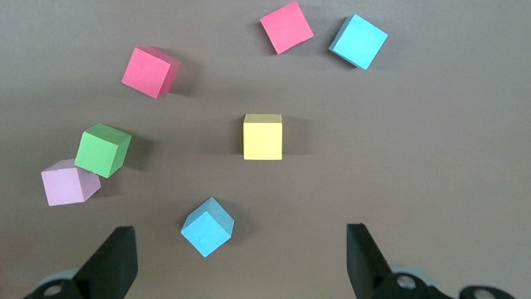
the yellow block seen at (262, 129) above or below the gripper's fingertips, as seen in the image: above
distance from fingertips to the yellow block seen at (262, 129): 0.383 m
